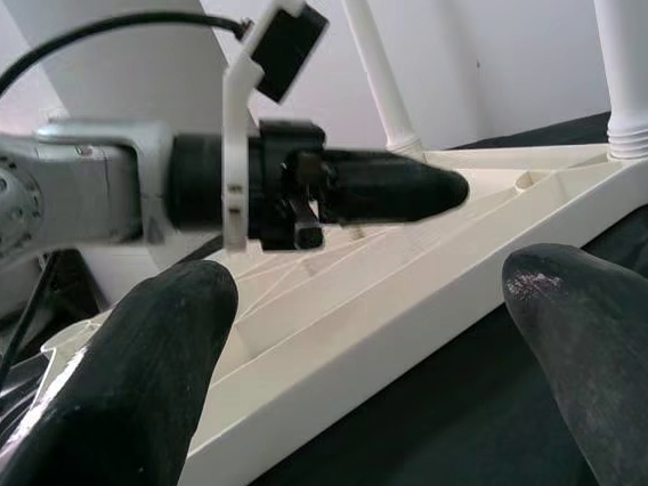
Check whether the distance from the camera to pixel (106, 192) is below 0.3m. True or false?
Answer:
true
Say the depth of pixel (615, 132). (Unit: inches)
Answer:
10.8in
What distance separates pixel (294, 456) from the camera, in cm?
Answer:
21.4cm
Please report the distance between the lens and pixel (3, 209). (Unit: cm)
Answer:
18.1cm
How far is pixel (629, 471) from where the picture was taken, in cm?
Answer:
6.4cm
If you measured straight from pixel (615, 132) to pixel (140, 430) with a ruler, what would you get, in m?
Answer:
0.307m
